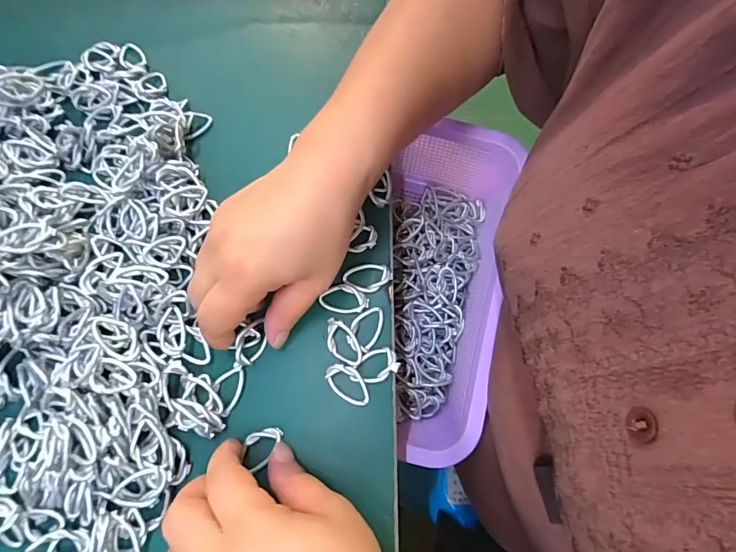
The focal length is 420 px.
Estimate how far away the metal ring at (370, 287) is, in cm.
28.2
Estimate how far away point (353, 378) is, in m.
0.257
